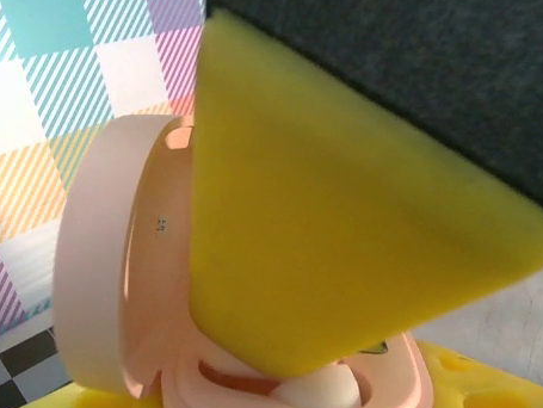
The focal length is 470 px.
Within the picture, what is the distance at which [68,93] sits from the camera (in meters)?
0.541

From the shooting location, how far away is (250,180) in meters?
0.040

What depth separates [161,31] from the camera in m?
0.623

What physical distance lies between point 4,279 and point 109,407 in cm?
52.8

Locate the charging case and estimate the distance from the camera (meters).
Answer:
(99,280), 0.050 meters

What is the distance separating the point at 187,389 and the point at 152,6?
24.79 inches

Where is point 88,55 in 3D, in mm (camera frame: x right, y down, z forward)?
(-212, -173, 553)

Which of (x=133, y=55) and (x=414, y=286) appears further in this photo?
(x=133, y=55)

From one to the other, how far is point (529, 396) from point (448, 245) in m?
0.043

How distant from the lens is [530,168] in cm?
3.3

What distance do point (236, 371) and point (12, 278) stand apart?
0.543 m

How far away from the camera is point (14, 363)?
0.383m

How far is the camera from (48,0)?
19.98 inches

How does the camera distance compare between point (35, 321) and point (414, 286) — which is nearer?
point (414, 286)

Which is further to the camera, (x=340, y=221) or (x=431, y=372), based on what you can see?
(x=431, y=372)

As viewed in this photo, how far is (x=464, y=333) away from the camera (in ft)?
1.311

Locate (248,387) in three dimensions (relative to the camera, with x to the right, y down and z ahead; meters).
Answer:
(-0.003, 0.024, 0.062)

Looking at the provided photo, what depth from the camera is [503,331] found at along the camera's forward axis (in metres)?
0.394
